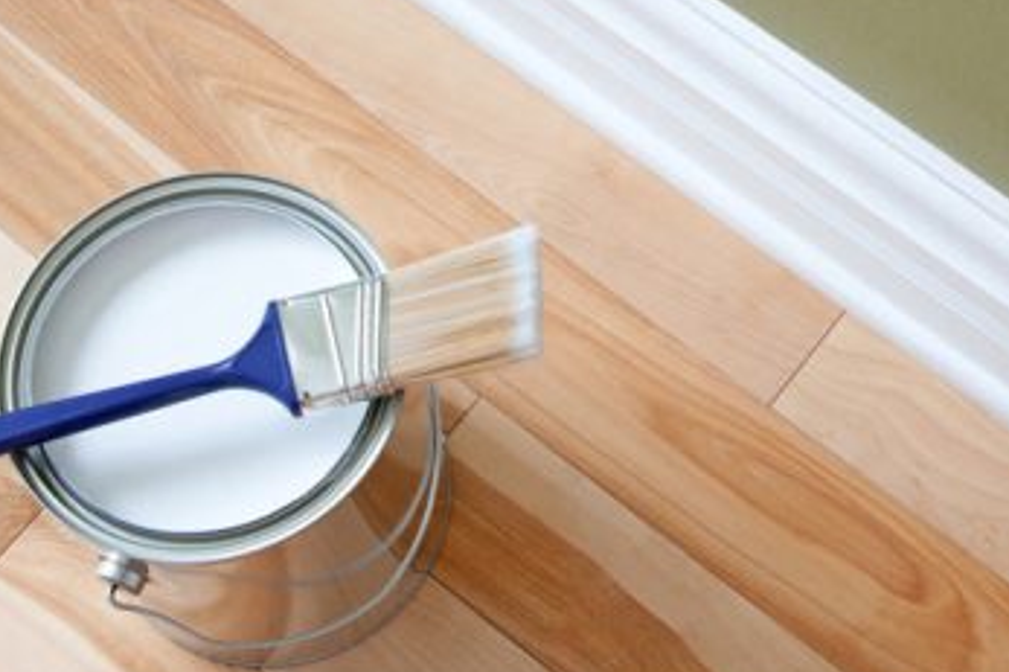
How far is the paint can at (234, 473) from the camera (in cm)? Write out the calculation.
Edges: (228, 173), (228, 665)
Physical span ≈ 24.0 cm
Span in the image = 665 - 173 = 492 px
Focal length ≈ 2150 px
Distance from the camera = focal length · physical span / span in the image = 2150 · 24.0 / 492 = 104.9 cm
